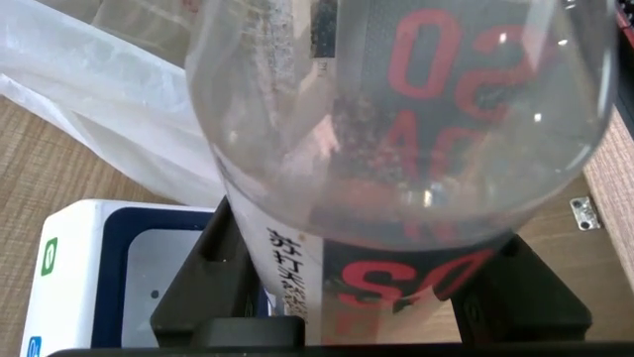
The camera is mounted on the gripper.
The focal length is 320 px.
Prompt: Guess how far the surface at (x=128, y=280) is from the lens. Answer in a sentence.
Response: That's 15.5cm.

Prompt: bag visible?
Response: yes

